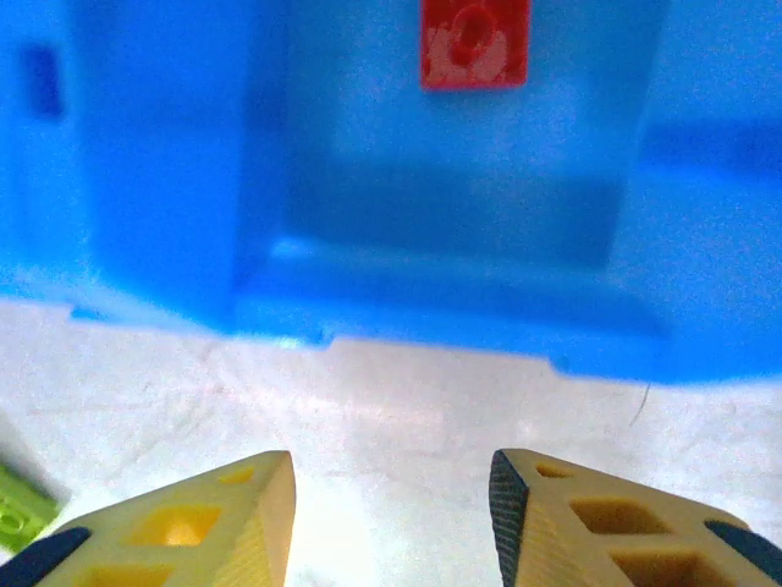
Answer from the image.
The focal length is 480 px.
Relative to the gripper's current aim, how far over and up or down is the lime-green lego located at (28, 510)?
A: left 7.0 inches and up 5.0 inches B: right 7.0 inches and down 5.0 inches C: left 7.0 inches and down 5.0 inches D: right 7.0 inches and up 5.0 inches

C

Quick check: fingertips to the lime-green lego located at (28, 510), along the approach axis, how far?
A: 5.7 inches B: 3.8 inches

B

